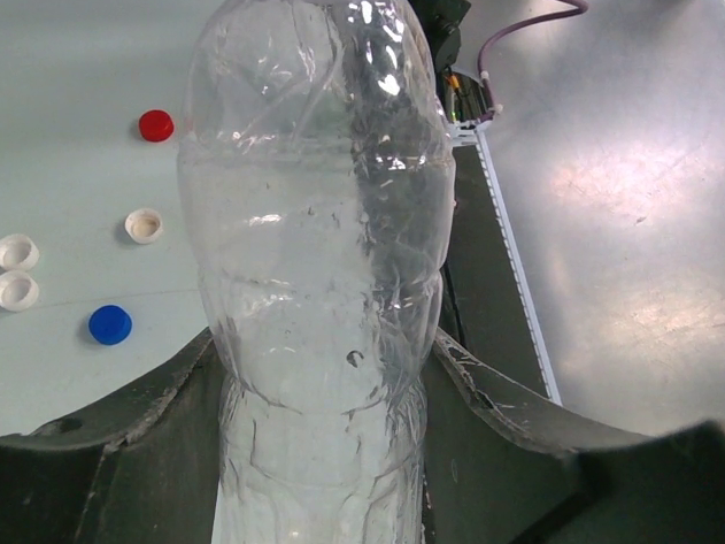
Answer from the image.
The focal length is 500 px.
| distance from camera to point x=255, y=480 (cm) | 10.7 |
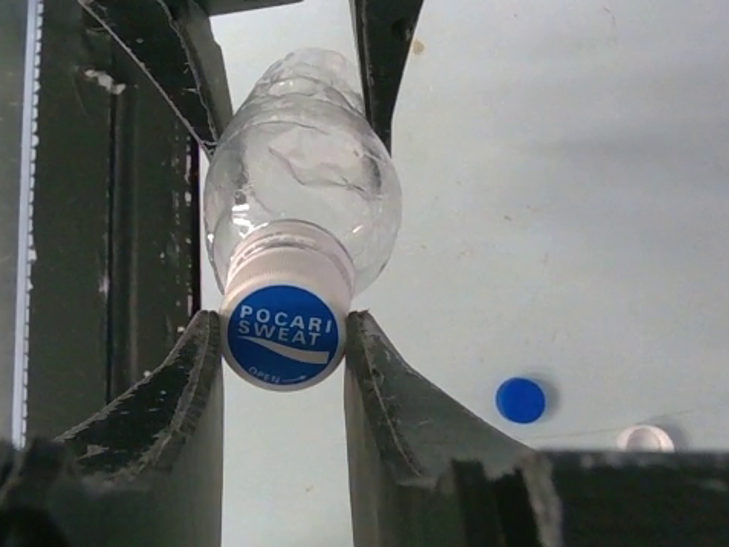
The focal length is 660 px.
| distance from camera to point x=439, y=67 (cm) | 48.9 |
